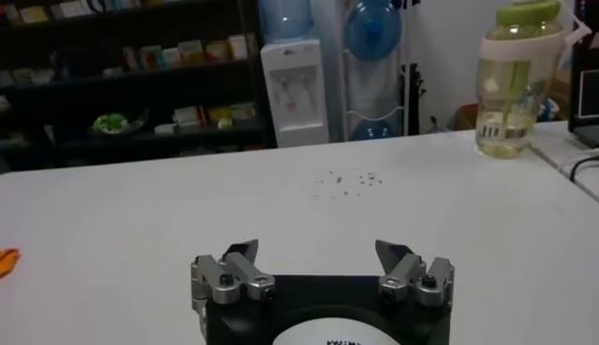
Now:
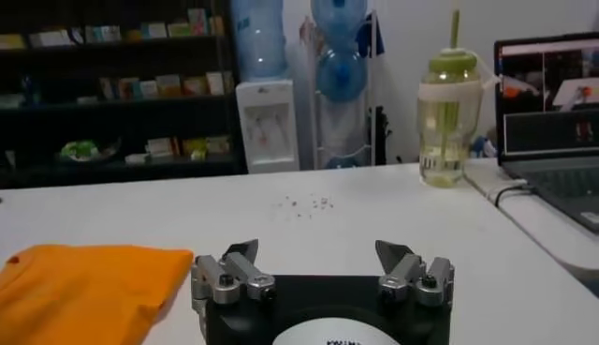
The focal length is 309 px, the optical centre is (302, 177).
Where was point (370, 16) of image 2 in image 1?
out of view
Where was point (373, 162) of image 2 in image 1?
[406, 125]
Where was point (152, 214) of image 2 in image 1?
[187, 193]
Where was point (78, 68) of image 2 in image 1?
[100, 39]
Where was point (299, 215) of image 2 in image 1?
[341, 193]
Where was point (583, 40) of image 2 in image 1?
out of view
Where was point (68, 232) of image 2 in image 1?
[107, 214]
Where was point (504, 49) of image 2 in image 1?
out of view
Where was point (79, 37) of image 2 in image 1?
[98, 6]
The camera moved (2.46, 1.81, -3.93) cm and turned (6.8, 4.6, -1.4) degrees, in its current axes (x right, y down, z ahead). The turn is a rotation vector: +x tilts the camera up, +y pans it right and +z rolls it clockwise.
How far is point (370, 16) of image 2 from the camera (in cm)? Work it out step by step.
In image 1: out of view, so can't triangulate
Estimated depth ≈ 149.8 cm
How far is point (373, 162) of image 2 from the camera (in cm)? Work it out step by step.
In image 1: (406, 125)
Lens distortion: small
Without the rotation = (406, 125) rotated by (-6.8, -4.6, 1.4) degrees = (379, 165)
Shift in x = 379 − 373 = 6 px, too small to triangulate
Estimated depth ≈ 188.5 cm
